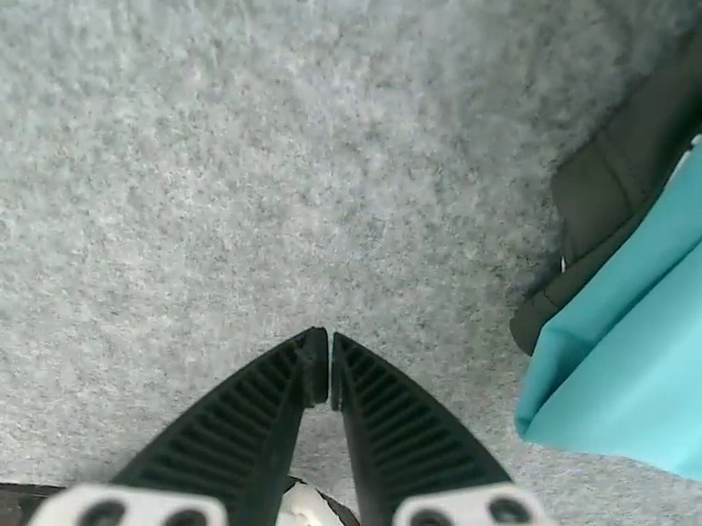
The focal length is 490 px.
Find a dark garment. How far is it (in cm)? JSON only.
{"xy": [606, 189], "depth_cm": 14.8}
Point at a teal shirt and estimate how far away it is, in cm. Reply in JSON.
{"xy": [612, 384], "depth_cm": 15.4}
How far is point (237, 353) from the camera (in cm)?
21.9
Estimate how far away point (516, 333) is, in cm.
18.8
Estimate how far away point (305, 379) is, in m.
0.118
